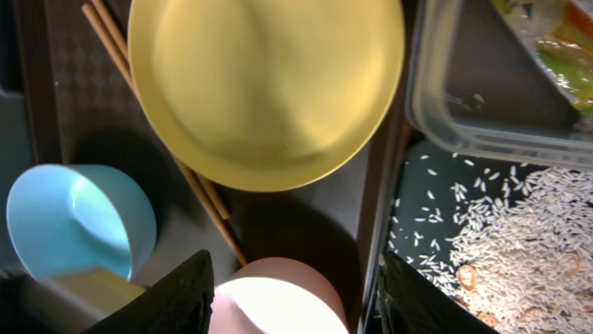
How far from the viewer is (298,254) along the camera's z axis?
0.805 ft

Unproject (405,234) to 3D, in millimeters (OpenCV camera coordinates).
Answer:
(80, 49, 225)

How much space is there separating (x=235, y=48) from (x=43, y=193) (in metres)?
0.208

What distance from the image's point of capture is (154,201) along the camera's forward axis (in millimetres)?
266

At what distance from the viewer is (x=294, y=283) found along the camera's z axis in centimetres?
21.5

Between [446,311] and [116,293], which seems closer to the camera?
[446,311]

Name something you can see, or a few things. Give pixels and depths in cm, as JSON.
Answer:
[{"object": "wrapper", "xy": [568, 54], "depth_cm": 15.5}, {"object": "plate", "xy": [267, 82], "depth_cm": 21.7}]

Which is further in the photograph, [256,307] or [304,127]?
[256,307]

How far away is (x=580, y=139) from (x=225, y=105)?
0.225 metres

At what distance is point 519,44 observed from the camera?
0.563 ft

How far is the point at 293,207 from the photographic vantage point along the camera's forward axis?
9.33 inches

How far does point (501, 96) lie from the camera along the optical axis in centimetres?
18.4

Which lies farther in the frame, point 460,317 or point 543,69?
point 543,69

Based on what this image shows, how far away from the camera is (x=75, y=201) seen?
282mm

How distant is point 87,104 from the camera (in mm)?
258

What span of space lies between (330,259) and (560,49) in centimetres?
19.0

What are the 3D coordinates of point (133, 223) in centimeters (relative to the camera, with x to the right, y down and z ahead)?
(-12.4, 4.3, 23.1)

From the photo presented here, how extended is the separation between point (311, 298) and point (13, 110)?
0.285 metres
